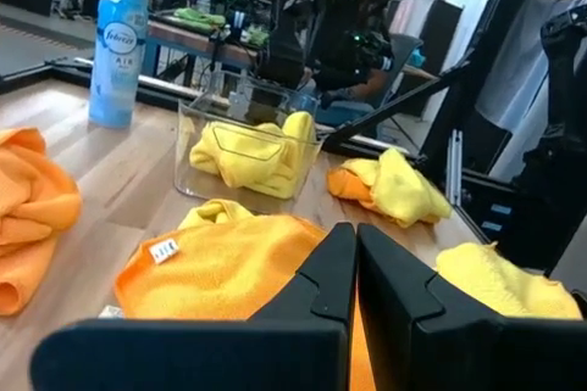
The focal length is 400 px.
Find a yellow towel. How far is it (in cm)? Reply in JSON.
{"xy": [381, 183], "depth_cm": 57.1}
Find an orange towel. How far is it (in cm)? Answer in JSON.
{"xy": [4, 195], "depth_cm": 29.2}
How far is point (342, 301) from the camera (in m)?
0.064
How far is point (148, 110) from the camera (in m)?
0.682
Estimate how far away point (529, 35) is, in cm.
321.3
